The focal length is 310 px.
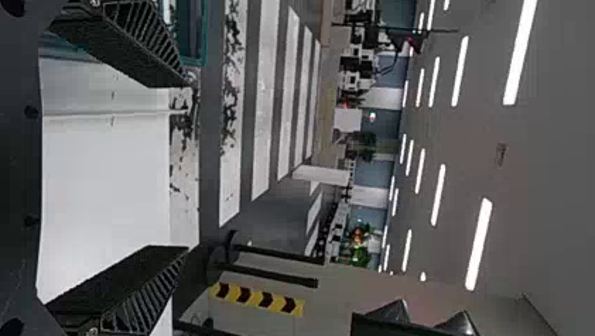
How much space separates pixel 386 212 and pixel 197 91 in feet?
45.264

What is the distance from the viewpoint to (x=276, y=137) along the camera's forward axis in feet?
12.727

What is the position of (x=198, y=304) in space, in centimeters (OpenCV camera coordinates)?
(-77.4, 106.9, 239.1)

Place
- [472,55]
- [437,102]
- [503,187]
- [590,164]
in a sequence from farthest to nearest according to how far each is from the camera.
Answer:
[437,102]
[472,55]
[503,187]
[590,164]

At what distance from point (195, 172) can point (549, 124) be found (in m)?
3.037

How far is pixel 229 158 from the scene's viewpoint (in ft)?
8.666

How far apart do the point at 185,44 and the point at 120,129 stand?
18.8cm

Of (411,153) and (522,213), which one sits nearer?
(522,213)

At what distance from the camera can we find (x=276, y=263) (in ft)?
10.119

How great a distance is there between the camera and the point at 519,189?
10.044 feet

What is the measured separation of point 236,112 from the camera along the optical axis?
8.702 ft

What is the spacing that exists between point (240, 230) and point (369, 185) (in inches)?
482.85

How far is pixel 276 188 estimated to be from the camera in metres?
4.169

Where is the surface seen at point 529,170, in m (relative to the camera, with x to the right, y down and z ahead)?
(2.242, 0.021, 2.933)

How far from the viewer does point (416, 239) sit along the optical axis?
768.2 cm

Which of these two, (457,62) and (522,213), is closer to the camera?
(522,213)

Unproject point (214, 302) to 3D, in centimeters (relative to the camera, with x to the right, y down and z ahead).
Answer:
(-69.5, 112.7, 254.9)

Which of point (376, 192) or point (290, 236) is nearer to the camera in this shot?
point (290, 236)

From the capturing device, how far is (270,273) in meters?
2.431

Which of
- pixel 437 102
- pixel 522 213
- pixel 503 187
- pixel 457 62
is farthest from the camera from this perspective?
pixel 437 102

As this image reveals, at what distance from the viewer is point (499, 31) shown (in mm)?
4097

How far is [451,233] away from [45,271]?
5.549 m

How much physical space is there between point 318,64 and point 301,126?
5.125ft
